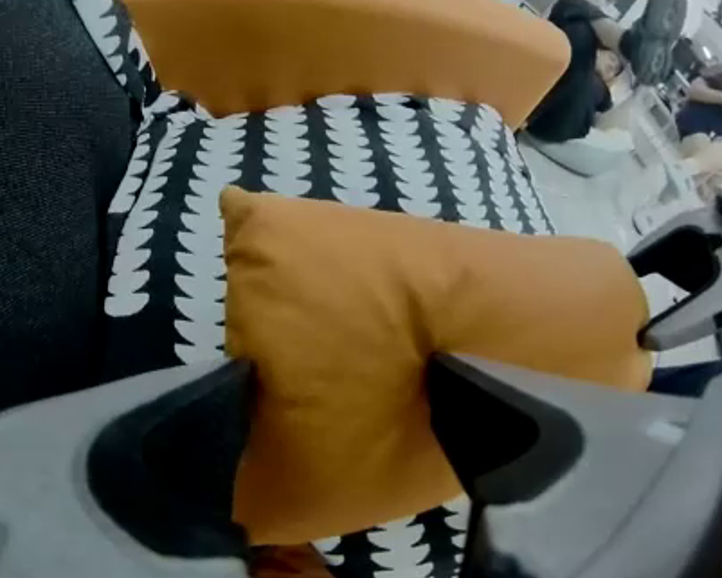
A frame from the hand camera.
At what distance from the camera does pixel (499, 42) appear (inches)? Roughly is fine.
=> 8
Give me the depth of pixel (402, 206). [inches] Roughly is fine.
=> 10
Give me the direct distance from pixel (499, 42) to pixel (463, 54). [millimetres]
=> 49
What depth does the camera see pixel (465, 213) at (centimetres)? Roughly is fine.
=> 27
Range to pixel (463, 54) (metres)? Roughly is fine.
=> 0.22
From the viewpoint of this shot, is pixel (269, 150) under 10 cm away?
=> No
